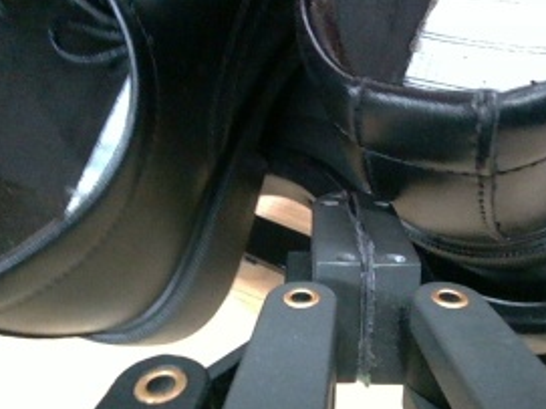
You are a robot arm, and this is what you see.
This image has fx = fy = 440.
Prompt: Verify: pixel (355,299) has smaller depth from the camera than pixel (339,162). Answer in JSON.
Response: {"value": true}

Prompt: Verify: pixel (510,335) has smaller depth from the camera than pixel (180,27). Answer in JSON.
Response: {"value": true}

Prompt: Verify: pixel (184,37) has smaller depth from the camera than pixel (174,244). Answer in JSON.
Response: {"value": true}

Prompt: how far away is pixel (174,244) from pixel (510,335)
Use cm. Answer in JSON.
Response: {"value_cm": 12.0}

